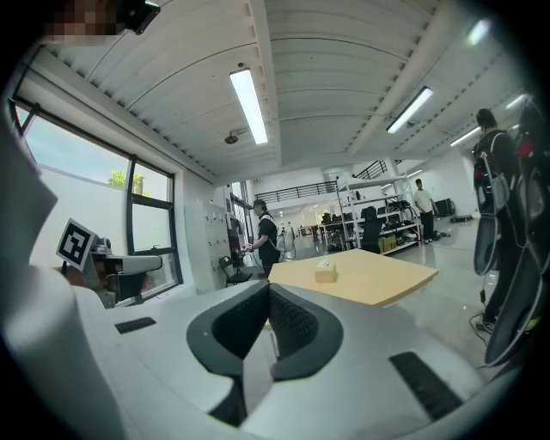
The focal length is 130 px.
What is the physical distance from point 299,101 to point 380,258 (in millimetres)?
2186

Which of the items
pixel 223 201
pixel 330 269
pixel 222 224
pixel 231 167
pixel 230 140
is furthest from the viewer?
pixel 223 201

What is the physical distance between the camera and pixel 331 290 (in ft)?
2.072

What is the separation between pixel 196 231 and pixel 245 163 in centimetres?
198.0

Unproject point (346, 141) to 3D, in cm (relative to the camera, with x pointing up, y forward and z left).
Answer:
(183.2, 254.6, -175.6)

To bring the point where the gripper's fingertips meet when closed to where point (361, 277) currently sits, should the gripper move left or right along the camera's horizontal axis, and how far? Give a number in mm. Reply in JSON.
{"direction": "right", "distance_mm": 568}

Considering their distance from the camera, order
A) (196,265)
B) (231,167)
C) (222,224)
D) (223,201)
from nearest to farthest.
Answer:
(196,265) → (222,224) → (231,167) → (223,201)

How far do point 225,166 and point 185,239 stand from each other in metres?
1.941

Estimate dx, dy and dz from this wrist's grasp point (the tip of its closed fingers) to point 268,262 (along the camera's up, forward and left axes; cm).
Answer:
(-56.5, 169.7, 4.2)

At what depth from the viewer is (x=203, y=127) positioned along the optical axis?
5.440 feet

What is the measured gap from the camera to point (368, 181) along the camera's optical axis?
2517 millimetres

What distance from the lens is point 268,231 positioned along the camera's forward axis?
69.46 inches

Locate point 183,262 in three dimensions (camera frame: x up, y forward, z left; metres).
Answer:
(-0.799, 2.072, 1.631)

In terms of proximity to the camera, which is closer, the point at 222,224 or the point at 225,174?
the point at 222,224

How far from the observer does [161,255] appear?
6.109 ft

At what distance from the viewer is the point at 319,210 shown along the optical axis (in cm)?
531.6

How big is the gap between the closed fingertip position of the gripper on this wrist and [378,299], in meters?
0.647

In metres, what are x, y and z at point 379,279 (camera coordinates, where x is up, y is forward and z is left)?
(-0.344, 0.577, -0.610)

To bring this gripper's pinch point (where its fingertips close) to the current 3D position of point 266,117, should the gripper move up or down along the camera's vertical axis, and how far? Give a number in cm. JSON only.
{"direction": "up", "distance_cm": 164.8}

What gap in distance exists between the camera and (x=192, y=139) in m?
1.838

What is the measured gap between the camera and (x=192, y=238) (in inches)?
81.97

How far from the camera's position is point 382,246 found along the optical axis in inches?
92.64

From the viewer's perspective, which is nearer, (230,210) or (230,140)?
(230,140)

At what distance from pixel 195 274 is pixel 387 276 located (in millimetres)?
2583

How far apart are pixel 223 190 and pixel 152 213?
249.9cm

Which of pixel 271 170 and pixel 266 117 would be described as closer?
pixel 266 117

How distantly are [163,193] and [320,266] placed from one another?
9.369 feet
